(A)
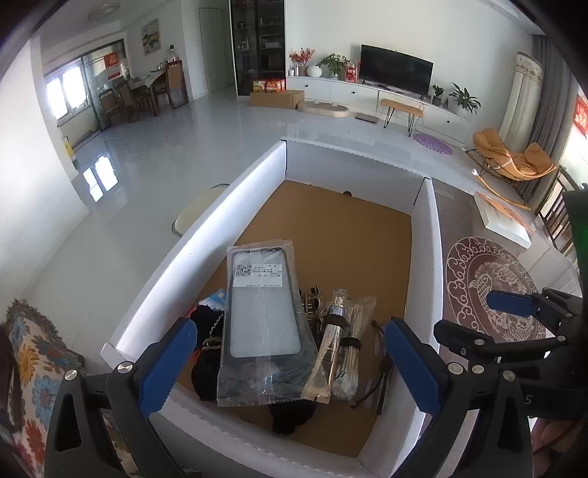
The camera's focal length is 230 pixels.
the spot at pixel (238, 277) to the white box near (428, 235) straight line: 262 millimeters
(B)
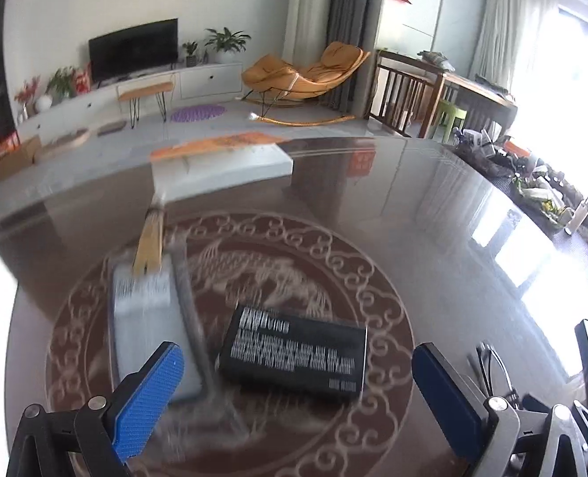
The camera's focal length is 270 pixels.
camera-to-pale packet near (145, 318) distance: 204 millimeters
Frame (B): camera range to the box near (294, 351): 177 millimeters
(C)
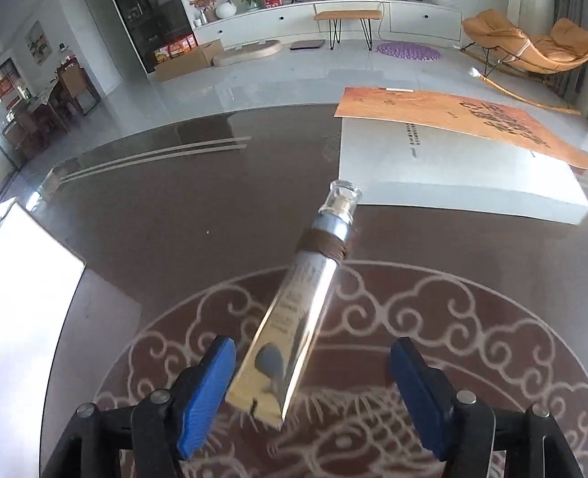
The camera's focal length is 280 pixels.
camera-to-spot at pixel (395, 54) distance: 1580 millimeters
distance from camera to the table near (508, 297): 131 millimeters
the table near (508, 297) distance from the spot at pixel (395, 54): 2075 millimeters
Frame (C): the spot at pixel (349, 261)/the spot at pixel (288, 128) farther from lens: the spot at pixel (288, 128)
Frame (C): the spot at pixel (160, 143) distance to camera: 320 millimeters
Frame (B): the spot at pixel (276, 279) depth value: 266 millimeters
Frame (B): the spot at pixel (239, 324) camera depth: 189 millimeters
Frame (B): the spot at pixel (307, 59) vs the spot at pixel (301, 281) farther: the spot at pixel (307, 59)
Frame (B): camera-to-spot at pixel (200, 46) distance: 2068 millimeters
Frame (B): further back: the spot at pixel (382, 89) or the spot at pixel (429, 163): the spot at pixel (382, 89)
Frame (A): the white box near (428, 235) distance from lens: 281 millimeters
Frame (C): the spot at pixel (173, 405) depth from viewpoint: 66 millimeters
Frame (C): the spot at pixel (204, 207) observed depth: 224 millimeters
